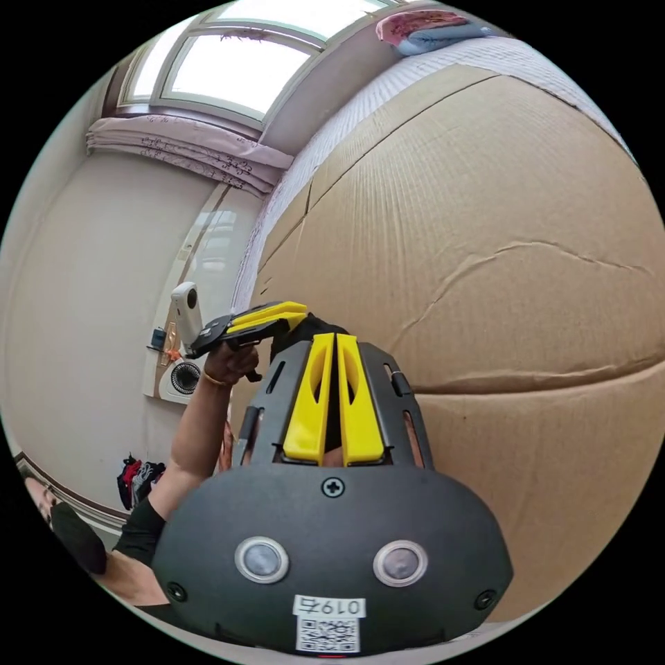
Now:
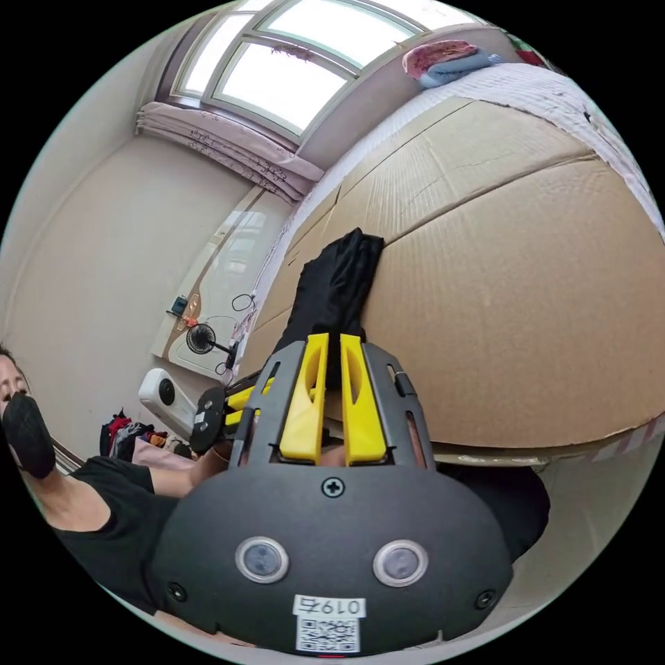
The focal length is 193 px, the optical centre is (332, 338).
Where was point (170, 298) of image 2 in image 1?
[148, 332]
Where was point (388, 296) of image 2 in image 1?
hidden
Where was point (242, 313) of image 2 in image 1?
hidden
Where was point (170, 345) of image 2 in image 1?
[158, 382]
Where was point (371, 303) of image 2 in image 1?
hidden
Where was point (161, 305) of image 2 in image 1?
[140, 340]
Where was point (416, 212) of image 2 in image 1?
[460, 333]
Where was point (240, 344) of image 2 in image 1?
hidden
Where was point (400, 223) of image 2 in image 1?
[426, 343]
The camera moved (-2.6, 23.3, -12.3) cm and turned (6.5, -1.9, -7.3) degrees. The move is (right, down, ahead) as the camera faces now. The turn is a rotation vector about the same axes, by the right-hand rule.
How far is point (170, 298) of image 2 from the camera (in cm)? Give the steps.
Match in image 1: (148, 332)
Lens distortion: too large to triangulate
Depth by eye ~ 131.3 cm
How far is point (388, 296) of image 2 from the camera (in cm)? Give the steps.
Match in image 1: hidden, so can't triangulate
Depth by eye ~ 25.1 cm
